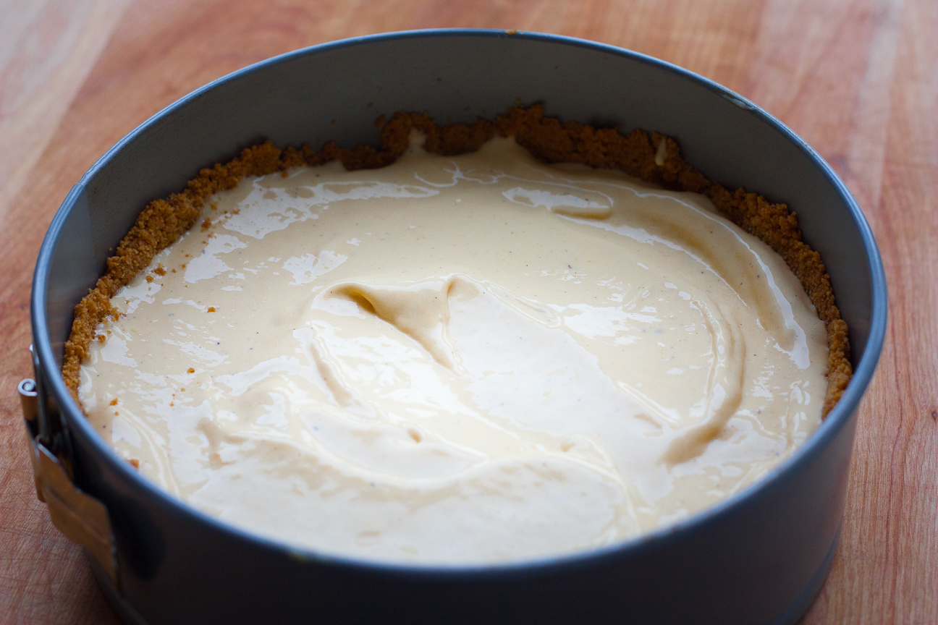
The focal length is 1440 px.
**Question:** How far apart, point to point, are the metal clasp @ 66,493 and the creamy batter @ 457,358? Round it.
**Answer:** Estimated: 12 cm.

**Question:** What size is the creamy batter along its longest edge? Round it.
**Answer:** Around 22 cm, longest side.

